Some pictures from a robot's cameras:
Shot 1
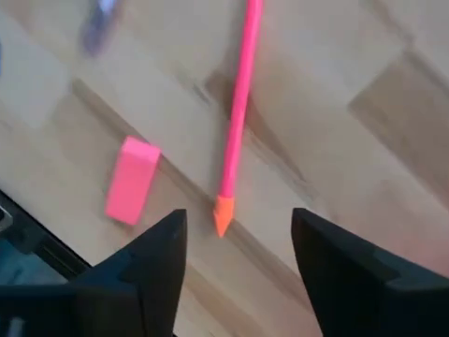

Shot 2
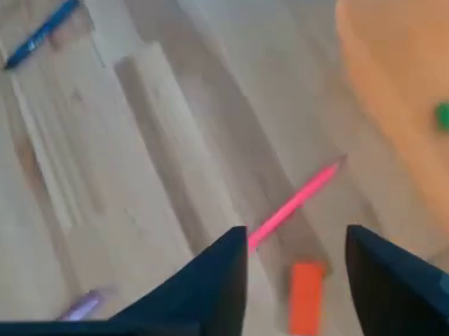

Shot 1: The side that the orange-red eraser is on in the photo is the left.
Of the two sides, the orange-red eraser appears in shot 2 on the right.
